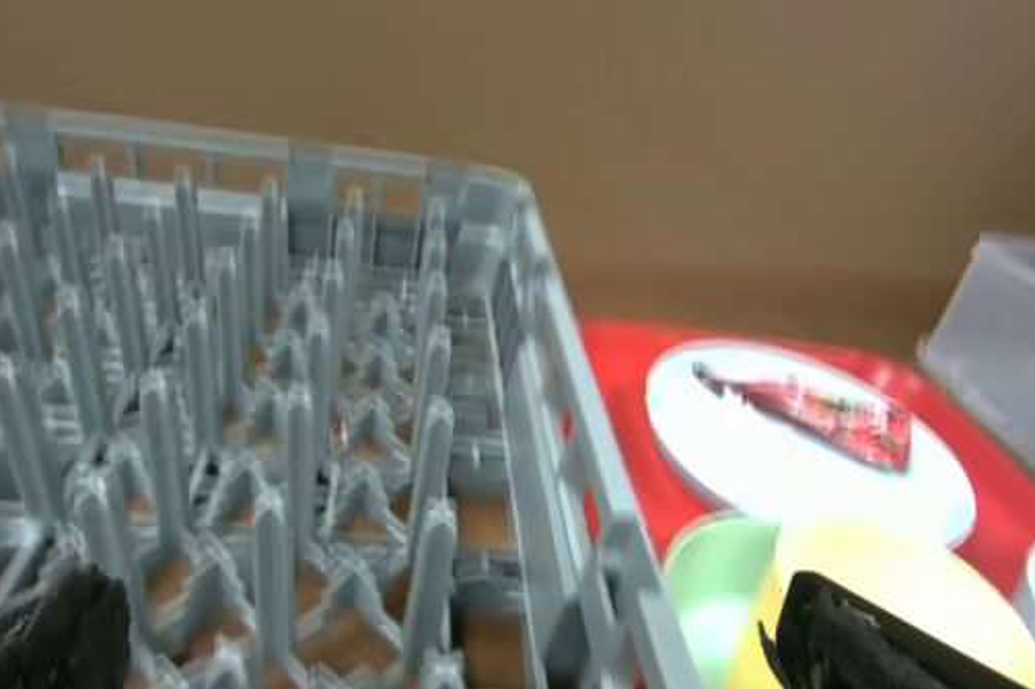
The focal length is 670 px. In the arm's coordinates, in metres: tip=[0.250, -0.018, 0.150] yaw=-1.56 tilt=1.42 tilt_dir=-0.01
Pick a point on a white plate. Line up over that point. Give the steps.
White plate: pixel (762, 469)
Where the gripper would land: below the picture
Error right in the picture ≈ 0.202 m
Error up in the picture ≈ 0.227 m
Picture right, in the arm's axes = (cos(yaw), sin(yaw)) = (cos(-1.56), sin(-1.56)) = (0.011, -1.000)
Picture up, in the arm's axes = (-sin(yaw), cos(yaw)) = (1.000, 0.011)
Move = error right · picture right + error up · picture up = 0.202 · (0.011, -1.000) + 0.227 · (1.000, 0.011) = (0.229, -0.200) m
Goal = tip + move = (0.250, -0.018) + (0.229, -0.200) = (0.479, -0.218) m
Length of the move = √(0.229² + (-0.200)²) = 0.304 m
Lined up before the move (within 0.02 m)? 0.304 ≥ 0.02, so no
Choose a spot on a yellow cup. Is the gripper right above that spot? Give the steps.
Yellow cup: pixel (902, 572)
Where the gripper would land: below the picture
Error right in the picture ≈ 0.174 m
Error up in the picture ≈ 0.095 m
Picture right, in the arm's axes = (cos(yaw), sin(yaw)) = (cos(-1.56), sin(-1.56)) = (0.011, -1.000)
Picture up, in the arm's axes = (-sin(yaw), cos(yaw)) = (1.000, 0.011)
Move = error right · picture right + error up · picture up = 0.174 · (0.011, -1.000) + 0.095 · (1.000, 0.011) = (0.097, -0.173) m
Goal = tip + move = (0.250, -0.018) + (0.097, -0.173) = (0.347, -0.191) m
Length of the move = √(0.097² + (-0.173)²) = 0.198 m
Lined up (within 0.02 m)? 0.198 ≥ 0.02, so no
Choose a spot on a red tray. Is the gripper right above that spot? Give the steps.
Red tray: pixel (1021, 515)
Where the gripper would land: below the picture
Error right in the picture ≈ 0.357 m
Error up in the picture ≈ 0.213 m
Picture right, in the arm's axes = (cos(yaw), sin(yaw)) = (cos(-1.56), sin(-1.56)) = (0.011, -1.000)
Picture up, in the arm's axes = (-sin(yaw), cos(yaw)) = (1.000, 0.011)
Move = error right · picture right + error up · picture up = 0.357 · (0.011, -1.000) + 0.213 · (1.000, 0.011) = (0.217, -0.355) m
Goal = tip + move = (0.250, -0.018) + (0.217, -0.355) = (0.467, -0.373) m
Length of the move = √(0.217² + (-0.355)²) = 0.416 m
Lined up (within 0.02 m)? 0.416 ≥ 0.02, so no
